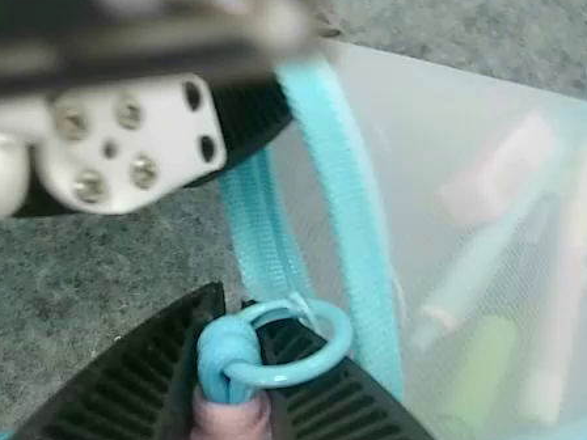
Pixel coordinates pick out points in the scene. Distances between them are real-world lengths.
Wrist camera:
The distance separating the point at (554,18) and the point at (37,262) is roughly 26.2 cm.
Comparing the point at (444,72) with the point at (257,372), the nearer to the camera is the point at (257,372).
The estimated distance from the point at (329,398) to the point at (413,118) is 17.3 cm.
